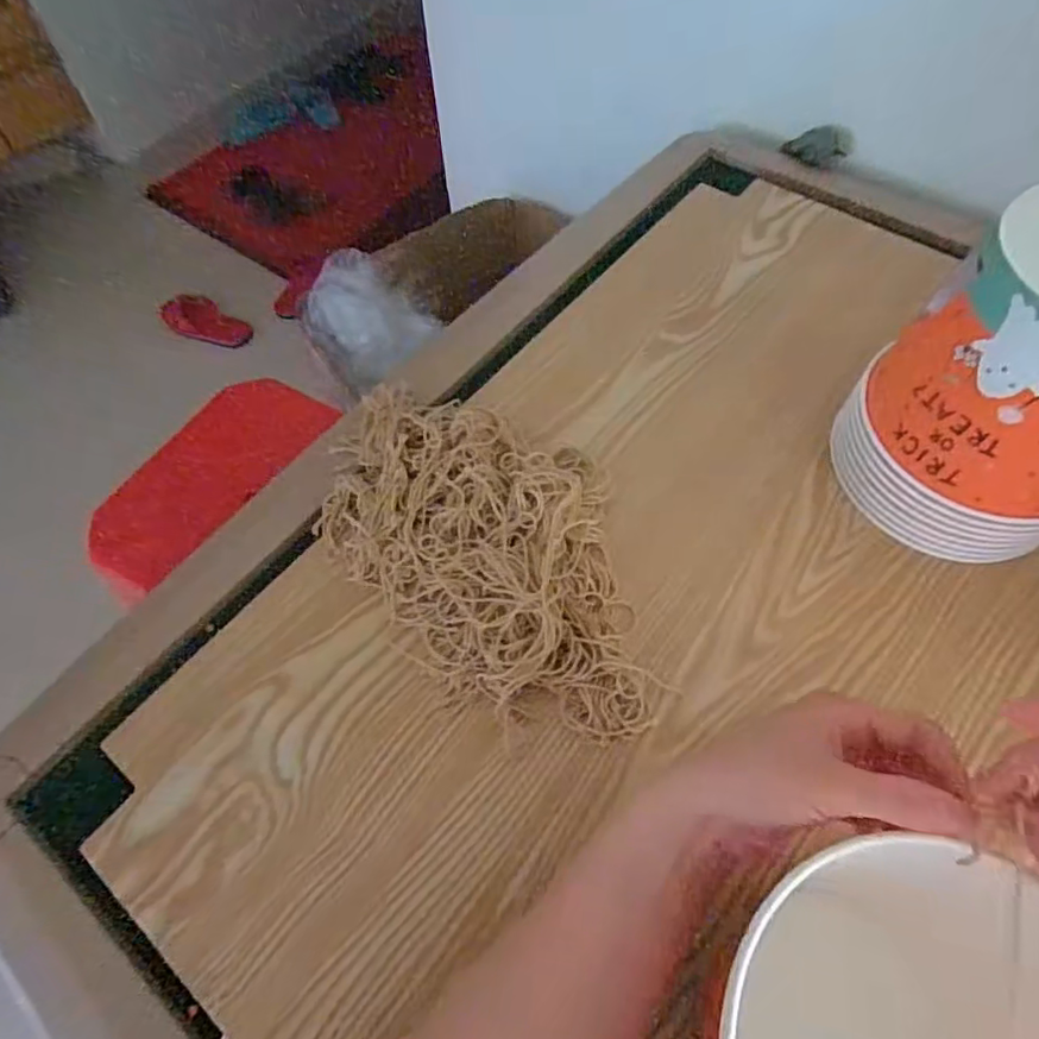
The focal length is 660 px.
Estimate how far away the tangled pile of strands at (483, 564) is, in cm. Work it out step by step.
Edge pixels: (316, 525), (650, 676)
Actual size: about 24.7 cm
Size in pixels = sqrt((650 - 316)^2 + (676 - 525)^2) = 367 px
Depth = focal length * actual size / size in pixels = 660 * 24.7 / 367 = 44.4 cm
